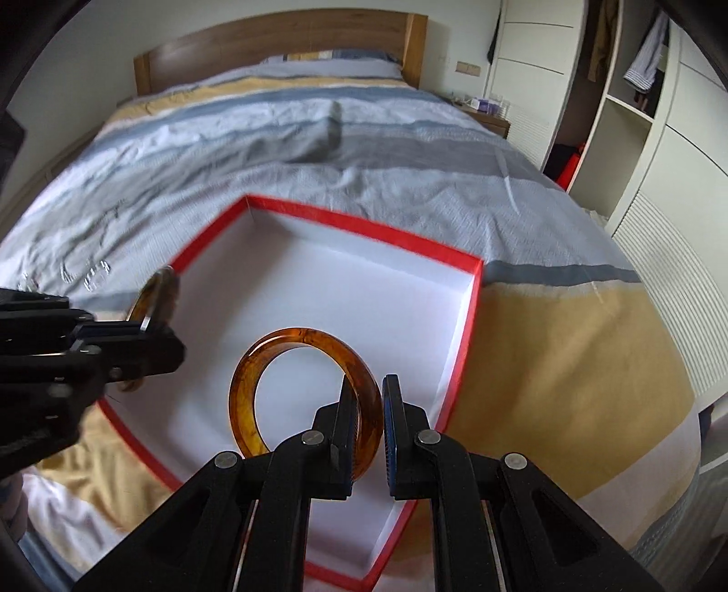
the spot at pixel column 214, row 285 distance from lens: 0.20 m
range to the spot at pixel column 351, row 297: 0.20 m
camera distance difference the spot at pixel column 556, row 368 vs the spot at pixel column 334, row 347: 0.05 m
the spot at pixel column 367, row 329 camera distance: 0.19 m
